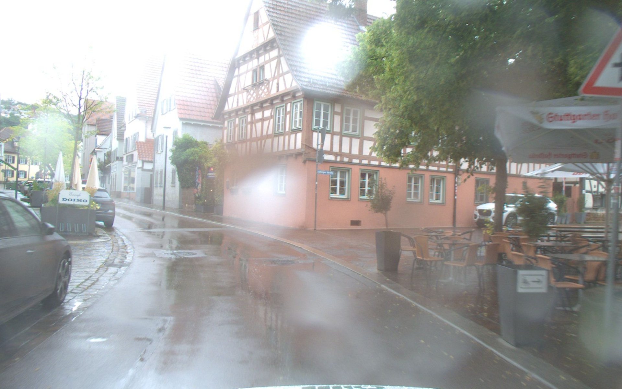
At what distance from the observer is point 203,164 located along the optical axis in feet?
105

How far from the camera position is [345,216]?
22.2m

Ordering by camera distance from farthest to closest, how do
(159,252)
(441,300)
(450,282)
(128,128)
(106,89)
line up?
(128,128) > (106,89) > (159,252) > (450,282) > (441,300)

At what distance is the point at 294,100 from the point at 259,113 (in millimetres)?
3399

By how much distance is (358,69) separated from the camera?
47.0 ft

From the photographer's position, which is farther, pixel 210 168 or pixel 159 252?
pixel 210 168

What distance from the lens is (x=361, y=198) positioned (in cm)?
2280

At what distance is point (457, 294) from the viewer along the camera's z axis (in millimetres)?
8077

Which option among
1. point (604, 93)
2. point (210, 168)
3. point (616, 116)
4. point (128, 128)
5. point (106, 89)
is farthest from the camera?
point (128, 128)

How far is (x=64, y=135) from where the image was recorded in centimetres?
3069

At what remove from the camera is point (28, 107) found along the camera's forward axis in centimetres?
3001

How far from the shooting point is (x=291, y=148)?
22233 mm

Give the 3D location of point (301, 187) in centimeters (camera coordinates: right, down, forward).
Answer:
(-59, -14, 2169)

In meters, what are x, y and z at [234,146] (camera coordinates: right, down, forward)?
(-4.21, -2.22, 26.87)

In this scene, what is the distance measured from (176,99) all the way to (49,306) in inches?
1204

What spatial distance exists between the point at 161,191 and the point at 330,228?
21.4m

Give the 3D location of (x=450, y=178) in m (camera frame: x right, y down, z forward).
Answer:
(6.57, -0.60, 25.55)

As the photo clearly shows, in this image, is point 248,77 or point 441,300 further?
point 248,77

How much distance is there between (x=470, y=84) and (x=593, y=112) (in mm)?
4673

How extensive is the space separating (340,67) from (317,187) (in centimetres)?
746

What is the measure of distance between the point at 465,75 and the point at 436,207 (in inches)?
615

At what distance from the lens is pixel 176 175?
119 feet

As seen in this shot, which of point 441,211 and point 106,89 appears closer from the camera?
point 106,89
